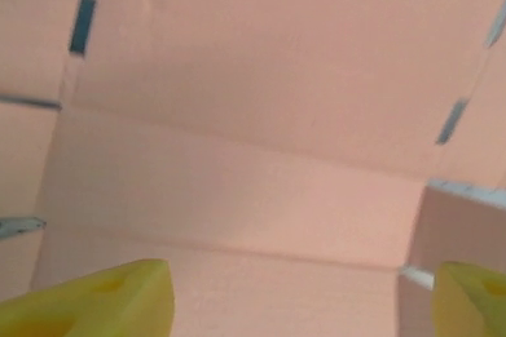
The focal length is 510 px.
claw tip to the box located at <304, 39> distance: 0.10 m
